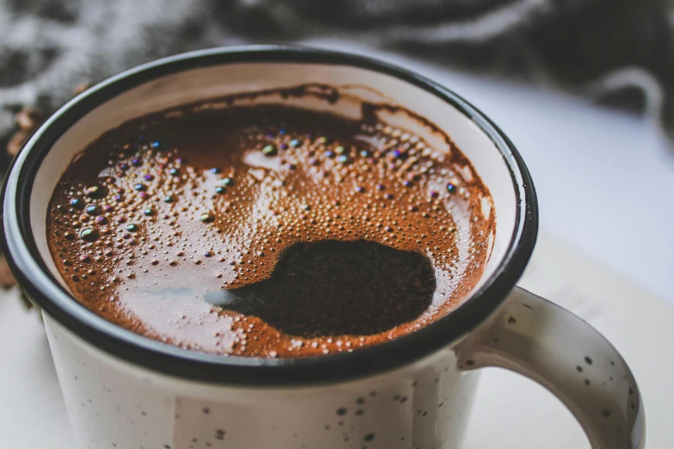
**Question:** Which object, pixel <280, 95> or pixel <119, 374>, has more distance to the camera?
**Answer:** pixel <280, 95>

**Question:** Quick one: depth of the hot chocolate? Roughly is fine.
**Answer:** 173mm

**Question:** Find the depth of pixel <200, 86>. Roughly is fine.
**Answer:** 194mm

